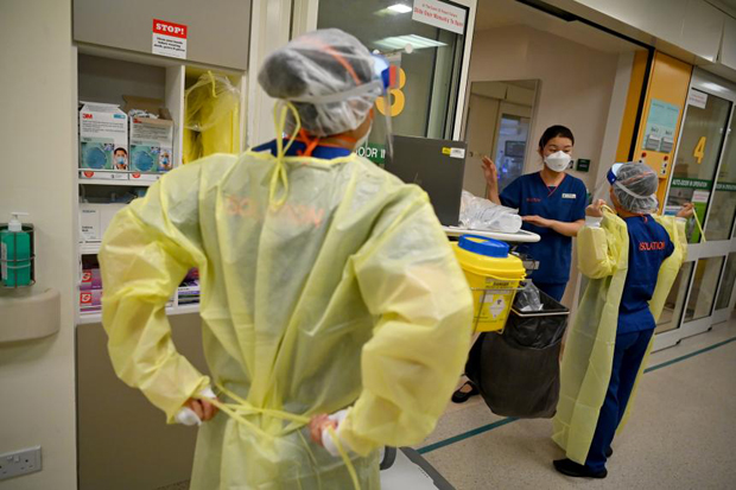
Q: Estimate depth: the blue scrub trousers located at x=617, y=393.
(A) 180 centimetres (B) 311 centimetres (C) 105 centimetres
A: (B)
Q: Estimate depth: the person in yellow isolation gown located at x=615, y=315.
(A) 287 centimetres (B) 200 centimetres
A: (A)
Q: Estimate depth: the plastic bag on trolley located at x=521, y=361.
(A) 241 centimetres (B) 340 centimetres
A: (A)
Q: Estimate depth: point x=641, y=326.
(A) 294 centimetres (B) 147 centimetres
A: (A)
Q: Estimate depth: the yellow biohazard bin located at x=489, y=279.
(A) 210 centimetres (B) 111 centimetres (C) 58 centimetres (D) 31 centimetres
A: (A)
